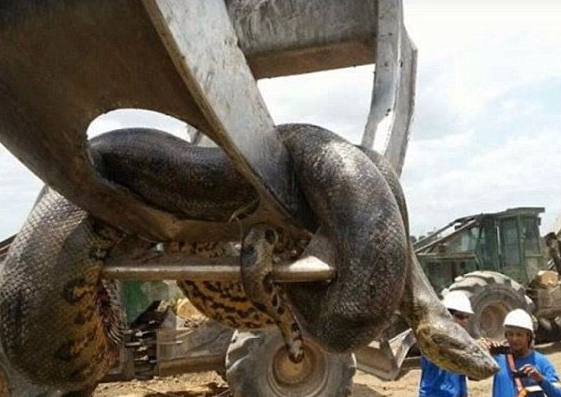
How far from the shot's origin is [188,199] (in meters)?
2.01

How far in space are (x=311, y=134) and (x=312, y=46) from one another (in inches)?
24.7

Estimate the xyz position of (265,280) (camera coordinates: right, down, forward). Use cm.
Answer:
(-3, 18, 179)

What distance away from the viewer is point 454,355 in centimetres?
221

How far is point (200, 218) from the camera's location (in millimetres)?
2018

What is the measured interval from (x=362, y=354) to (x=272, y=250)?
374 inches

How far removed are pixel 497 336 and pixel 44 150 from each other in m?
11.3

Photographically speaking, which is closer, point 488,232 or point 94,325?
point 94,325

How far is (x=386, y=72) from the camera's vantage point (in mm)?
2175

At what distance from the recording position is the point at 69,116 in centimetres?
179

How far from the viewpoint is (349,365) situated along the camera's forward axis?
8.99 meters

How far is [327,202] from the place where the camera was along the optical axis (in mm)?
1771

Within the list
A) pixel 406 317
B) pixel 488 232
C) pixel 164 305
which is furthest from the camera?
pixel 488 232

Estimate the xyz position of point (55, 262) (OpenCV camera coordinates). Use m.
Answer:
(-0.57, 0.16, 2.05)

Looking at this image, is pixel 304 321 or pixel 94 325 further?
pixel 94 325

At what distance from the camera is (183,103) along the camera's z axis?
5.41ft

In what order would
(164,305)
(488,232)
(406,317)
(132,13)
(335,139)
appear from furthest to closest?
(488,232) → (164,305) → (406,317) → (335,139) → (132,13)

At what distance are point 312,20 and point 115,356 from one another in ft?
3.85

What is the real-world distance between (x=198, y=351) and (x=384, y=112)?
7591 millimetres

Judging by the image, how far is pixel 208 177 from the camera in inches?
77.5

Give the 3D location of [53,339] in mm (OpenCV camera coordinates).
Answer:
(-573, 356, 2065)

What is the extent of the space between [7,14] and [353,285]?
2.90ft

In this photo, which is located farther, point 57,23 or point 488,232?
point 488,232
